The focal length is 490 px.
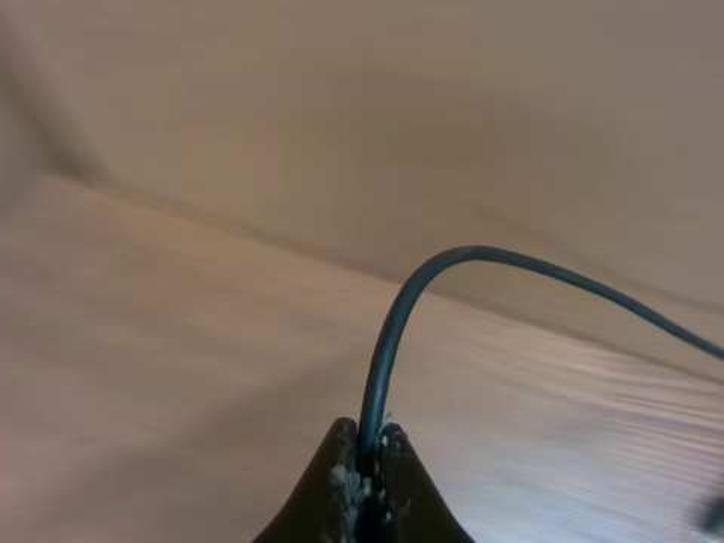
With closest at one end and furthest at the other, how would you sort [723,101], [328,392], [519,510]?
[723,101]
[519,510]
[328,392]

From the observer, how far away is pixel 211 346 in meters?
0.364

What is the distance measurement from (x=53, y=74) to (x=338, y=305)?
0.273 metres

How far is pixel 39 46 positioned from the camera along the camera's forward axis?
13.57 inches

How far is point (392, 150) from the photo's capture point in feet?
0.944

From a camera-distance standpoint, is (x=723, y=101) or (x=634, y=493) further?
(x=634, y=493)

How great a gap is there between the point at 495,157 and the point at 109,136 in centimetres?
31.7

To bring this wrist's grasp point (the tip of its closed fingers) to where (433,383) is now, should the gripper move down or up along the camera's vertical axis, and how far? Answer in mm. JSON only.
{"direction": "down", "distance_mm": 45}

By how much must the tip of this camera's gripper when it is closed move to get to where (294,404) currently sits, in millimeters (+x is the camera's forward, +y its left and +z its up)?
(244, 48, -58)

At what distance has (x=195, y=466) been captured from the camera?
0.319m

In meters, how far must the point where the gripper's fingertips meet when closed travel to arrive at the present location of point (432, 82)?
0.195

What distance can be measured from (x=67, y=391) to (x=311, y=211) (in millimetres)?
216

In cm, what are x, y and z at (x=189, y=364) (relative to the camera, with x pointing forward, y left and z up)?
(35.7, 12.5, -6.7)

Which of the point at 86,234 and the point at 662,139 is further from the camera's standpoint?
the point at 86,234

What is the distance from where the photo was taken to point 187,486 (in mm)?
313

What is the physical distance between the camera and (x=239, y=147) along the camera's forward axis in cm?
34.4

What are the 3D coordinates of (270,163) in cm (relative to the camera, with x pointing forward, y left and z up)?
(34.6, 6.4, 7.6)

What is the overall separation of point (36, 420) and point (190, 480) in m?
0.121

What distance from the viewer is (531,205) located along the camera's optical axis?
0.916 ft

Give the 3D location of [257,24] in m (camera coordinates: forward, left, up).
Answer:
(0.255, 0.054, 0.128)

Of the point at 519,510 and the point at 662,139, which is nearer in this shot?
the point at 662,139

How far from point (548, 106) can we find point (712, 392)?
250mm

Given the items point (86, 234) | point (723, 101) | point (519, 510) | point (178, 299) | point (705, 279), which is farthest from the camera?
point (86, 234)

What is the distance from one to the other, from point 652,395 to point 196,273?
0.352 meters

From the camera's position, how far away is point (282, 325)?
37.1cm

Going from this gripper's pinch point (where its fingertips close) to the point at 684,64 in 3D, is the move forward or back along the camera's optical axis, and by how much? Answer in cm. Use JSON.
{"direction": "forward", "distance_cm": 9.1}

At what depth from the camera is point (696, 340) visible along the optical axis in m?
0.314
